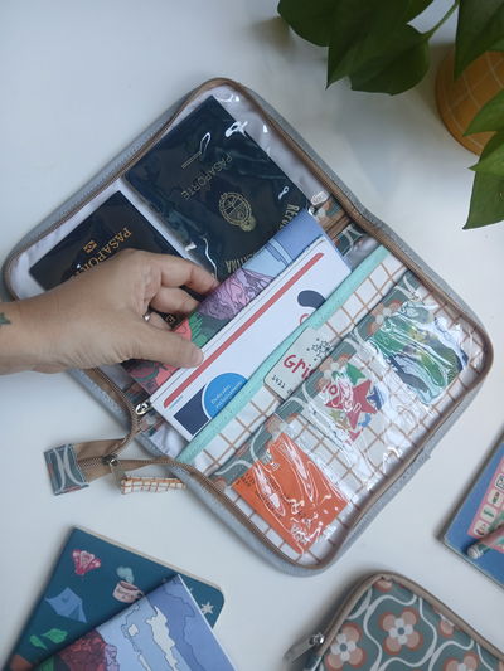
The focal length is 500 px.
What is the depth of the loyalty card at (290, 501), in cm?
38.5
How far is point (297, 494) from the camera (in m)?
0.385
